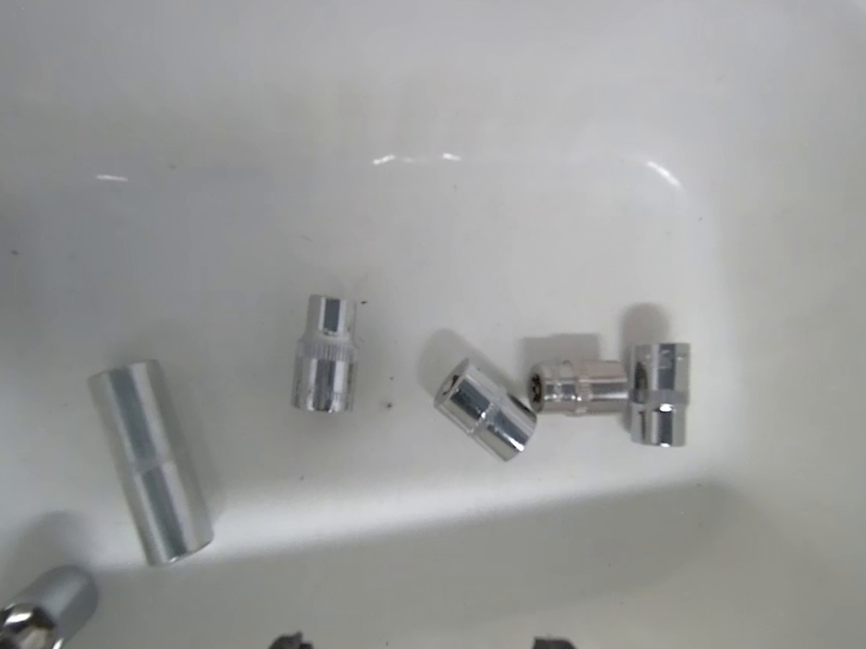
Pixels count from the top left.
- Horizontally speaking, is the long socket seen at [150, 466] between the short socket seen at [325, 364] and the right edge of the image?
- no
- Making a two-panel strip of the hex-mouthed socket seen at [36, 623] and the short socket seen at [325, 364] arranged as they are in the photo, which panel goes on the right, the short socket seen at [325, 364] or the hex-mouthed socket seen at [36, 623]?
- the short socket
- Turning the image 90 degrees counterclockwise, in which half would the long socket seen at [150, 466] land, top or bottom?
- bottom
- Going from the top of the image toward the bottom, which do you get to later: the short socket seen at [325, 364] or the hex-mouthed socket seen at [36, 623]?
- the hex-mouthed socket
